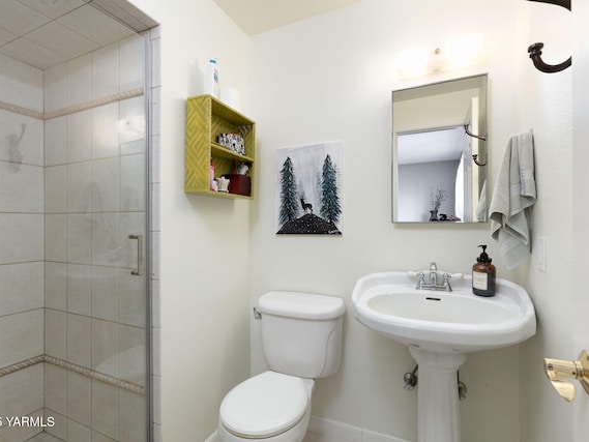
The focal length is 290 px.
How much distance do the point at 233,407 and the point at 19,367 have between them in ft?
3.56

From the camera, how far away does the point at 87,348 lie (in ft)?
4.63

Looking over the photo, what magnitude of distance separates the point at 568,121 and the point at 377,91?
0.92 meters

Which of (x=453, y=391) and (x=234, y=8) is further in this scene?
(x=234, y=8)

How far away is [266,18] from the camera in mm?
1715

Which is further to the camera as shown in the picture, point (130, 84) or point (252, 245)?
point (252, 245)

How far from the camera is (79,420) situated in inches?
53.7

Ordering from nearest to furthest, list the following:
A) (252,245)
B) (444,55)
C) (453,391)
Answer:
(453,391) → (444,55) → (252,245)

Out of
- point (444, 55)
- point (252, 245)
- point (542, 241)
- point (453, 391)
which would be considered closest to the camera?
point (542, 241)

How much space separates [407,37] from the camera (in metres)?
1.51

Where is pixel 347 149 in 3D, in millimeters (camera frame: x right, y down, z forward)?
(298, -403, 1633)

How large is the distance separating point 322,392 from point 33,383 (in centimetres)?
147

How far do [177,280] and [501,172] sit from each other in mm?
1448

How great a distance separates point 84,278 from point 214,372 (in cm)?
81

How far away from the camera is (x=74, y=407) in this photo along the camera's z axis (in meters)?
1.39

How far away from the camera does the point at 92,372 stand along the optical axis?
1.39 m

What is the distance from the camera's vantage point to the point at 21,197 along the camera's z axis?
1.36 meters

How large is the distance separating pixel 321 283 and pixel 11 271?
4.97 feet

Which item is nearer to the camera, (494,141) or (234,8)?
(494,141)

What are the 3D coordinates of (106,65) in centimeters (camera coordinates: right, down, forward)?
(-87, -72, 134)

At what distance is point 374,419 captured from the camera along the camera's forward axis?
1562 millimetres

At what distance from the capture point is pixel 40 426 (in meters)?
1.37

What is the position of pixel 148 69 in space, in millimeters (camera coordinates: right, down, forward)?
(-648, -671, 1285)
